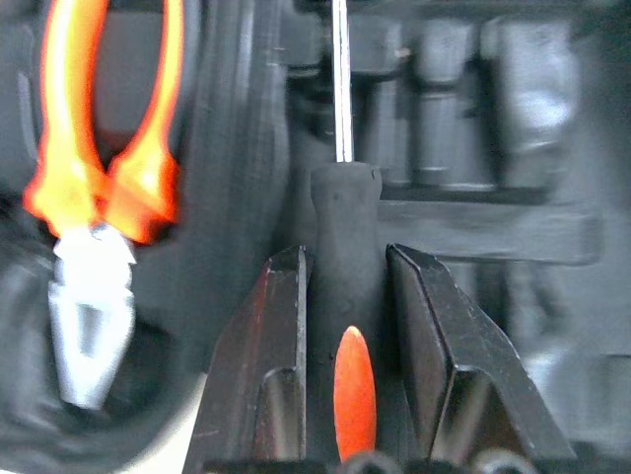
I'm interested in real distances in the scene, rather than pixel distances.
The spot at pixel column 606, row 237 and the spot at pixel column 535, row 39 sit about 56 mm from each other.
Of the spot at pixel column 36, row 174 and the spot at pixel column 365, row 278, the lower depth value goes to the spot at pixel column 365, row 278.
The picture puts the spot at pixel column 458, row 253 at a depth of 105 mm.
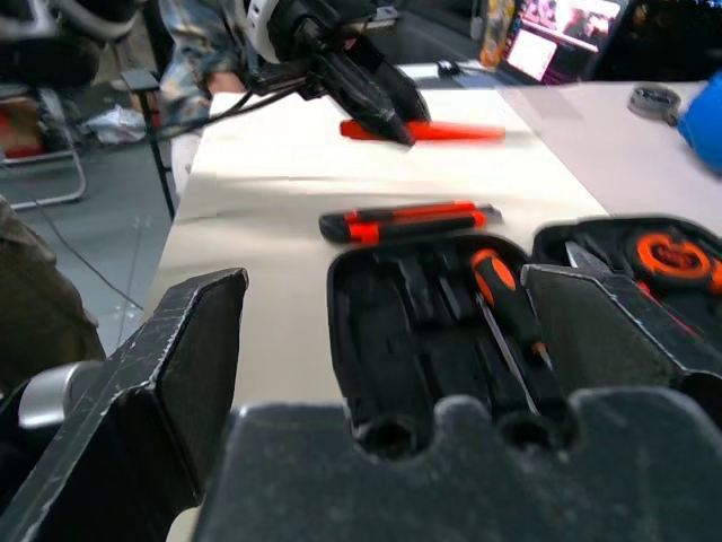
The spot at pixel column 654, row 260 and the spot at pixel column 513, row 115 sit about 318 mm from each other.
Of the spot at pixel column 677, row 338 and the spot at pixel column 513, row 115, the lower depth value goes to the spot at pixel column 677, row 338.
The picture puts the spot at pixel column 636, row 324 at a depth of 63 mm.
